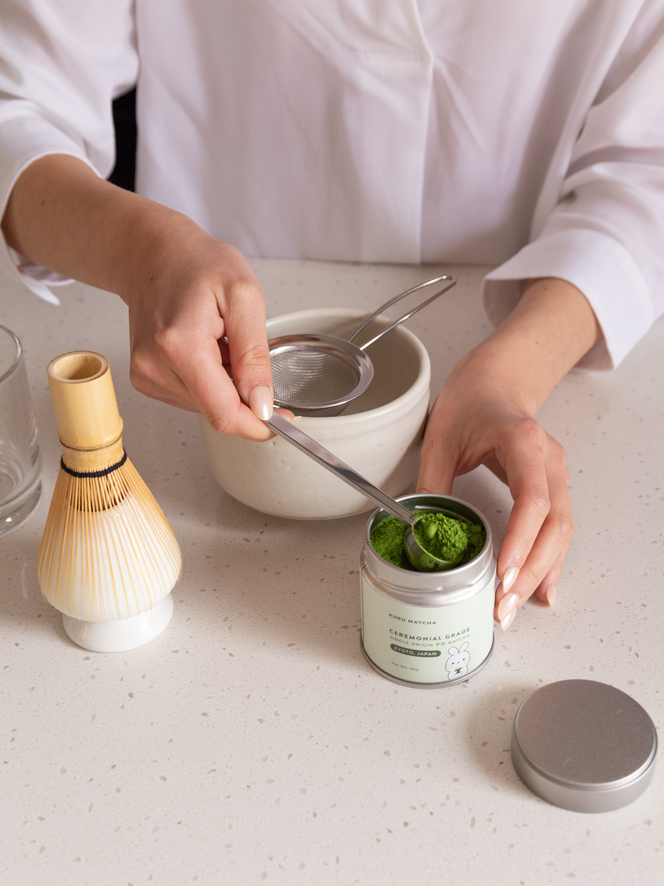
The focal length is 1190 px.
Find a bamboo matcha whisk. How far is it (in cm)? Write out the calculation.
Position in the image: (101, 510)
Opposite edges: (77, 351), (122, 646)
Span in the image = sqrt((122 - 77)**2 + (646 - 351)**2) = 298 px
Actual span ~ 13.6 cm
Depth = focal length * actual span / span in the image = 1190 * 13.6 / 298 = 54.3 cm
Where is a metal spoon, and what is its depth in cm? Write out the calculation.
Position in the image: (364, 488)
Opposite edges: (273, 412), (451, 568)
Span in the image = sqrt((451 - 273)**2 + (568 - 412)**2) = 237 px
Actual span ~ 10.9 cm
Depth = focal length * actual span / span in the image = 1190 * 10.9 / 237 = 54.7 cm
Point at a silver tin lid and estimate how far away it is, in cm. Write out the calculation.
Position in the image: (583, 745)
Opposite edges: (514, 722), (652, 770)
Span in the image = sqrt((652 - 514)**2 + (770 - 722)**2) = 146 px
Actual span ~ 6.2 cm
Depth = focal length * actual span / span in the image = 1190 * 6.2 / 146 = 50.5 cm
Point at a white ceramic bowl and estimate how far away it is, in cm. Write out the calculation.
Position in the image: (345, 435)
Opposite edges: (250, 506), (425, 352)
Span in the image = sqrt((425 - 250)**2 + (506 - 352)**2) = 233 px
Actual span ~ 11.7 cm
Depth = focal length * actual span / span in the image = 1190 * 11.7 / 233 = 59.8 cm
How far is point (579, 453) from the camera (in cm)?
68.0
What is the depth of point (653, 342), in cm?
78.0
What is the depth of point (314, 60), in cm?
79.7
